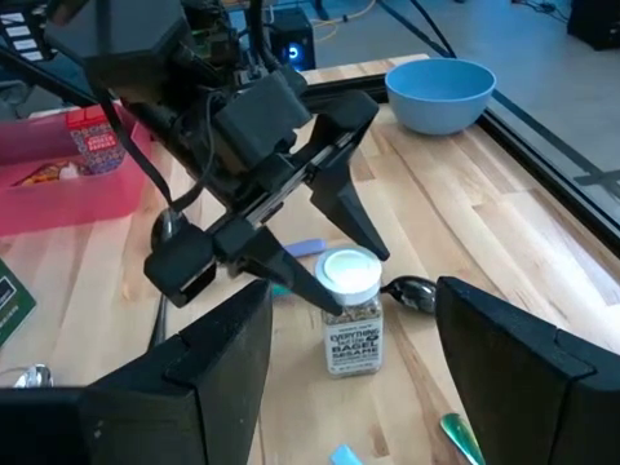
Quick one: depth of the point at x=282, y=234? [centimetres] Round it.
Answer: 47
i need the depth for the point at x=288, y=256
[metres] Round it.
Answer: 0.26
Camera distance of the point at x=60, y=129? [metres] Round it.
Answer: 0.60
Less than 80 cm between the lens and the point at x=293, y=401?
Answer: Yes
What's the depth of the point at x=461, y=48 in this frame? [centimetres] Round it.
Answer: 320
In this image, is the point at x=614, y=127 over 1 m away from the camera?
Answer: Yes
